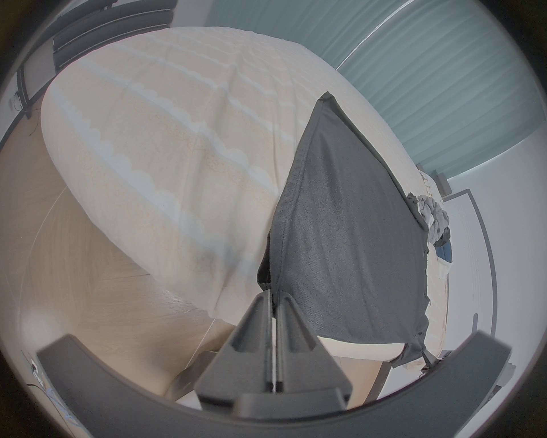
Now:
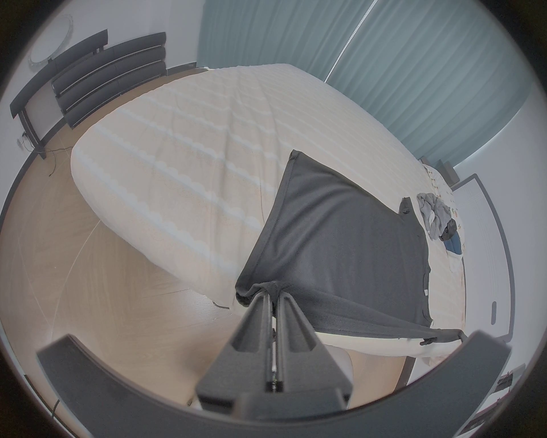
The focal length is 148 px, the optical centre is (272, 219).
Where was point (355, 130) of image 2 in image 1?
[367, 117]
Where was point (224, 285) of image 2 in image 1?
[201, 276]
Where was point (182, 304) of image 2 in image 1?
[149, 291]
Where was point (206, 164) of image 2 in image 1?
[201, 92]
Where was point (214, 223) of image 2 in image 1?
[196, 165]
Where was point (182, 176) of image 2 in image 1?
[162, 99]
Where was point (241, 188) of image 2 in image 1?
[246, 127]
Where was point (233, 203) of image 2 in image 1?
[232, 142]
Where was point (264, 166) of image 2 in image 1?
[279, 112]
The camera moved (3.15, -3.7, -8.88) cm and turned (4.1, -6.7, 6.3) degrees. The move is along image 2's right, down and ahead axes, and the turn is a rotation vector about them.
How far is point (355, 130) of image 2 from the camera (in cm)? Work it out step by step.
Same point in image 1: (367, 117)
Lens distortion: too large to triangulate
Depth ~ 55.5 cm
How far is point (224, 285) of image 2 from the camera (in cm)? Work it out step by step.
Same point in image 1: (201, 276)
Lens distortion: too large to triangulate
Depth ~ 18.9 cm
